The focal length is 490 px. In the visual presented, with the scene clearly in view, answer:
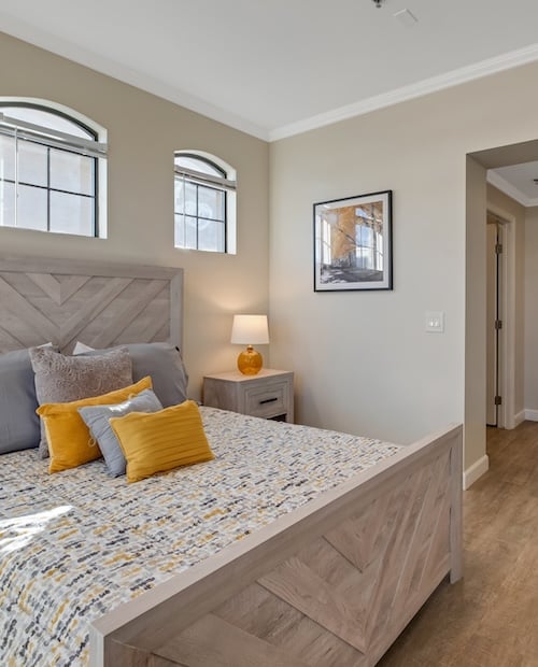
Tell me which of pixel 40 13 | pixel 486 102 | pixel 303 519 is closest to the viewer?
pixel 303 519

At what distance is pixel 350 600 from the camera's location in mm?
1477

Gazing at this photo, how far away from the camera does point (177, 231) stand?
3736mm

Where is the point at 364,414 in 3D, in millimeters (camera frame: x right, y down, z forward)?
(748, 638, 3852)

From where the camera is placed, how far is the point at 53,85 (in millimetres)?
2910

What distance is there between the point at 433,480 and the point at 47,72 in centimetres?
304

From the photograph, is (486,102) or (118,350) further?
(486,102)

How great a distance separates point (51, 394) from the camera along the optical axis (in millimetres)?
2219

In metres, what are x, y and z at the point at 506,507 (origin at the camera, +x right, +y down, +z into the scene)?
(1.50, 1.10, 3.09)

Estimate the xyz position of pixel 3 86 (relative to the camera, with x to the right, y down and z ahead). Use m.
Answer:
(-1.47, -1.37, 2.71)

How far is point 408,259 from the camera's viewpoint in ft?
11.7

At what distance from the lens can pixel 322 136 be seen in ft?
13.2

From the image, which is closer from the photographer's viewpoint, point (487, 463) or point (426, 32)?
point (426, 32)

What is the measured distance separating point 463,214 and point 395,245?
0.52m

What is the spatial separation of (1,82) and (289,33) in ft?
5.35

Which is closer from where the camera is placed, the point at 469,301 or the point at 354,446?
the point at 354,446

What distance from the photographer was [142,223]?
133 inches

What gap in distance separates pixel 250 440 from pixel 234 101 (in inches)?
104

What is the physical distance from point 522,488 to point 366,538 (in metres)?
2.38

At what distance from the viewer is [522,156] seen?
10.8 ft

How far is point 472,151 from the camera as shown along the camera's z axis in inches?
127

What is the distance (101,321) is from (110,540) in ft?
6.32

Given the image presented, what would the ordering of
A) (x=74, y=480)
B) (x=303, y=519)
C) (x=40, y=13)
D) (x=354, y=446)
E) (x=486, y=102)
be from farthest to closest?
(x=486, y=102) > (x=40, y=13) > (x=354, y=446) > (x=74, y=480) > (x=303, y=519)
